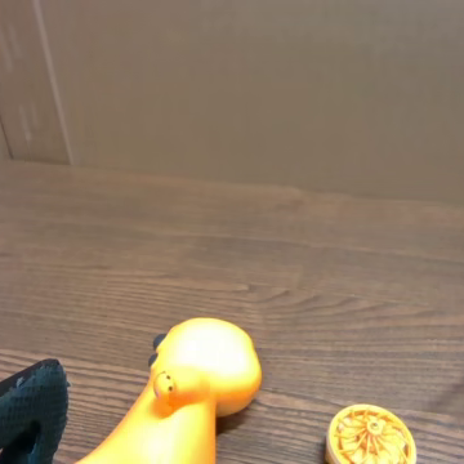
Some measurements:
Query: If the yellow disc were pushed a little toward the left edge of the frame, would it get farther from the centre?
Result: No
Query: If the orange toy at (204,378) tows the yellow disc behind it, which way is the pair heading in the image, left or right?
Result: Left
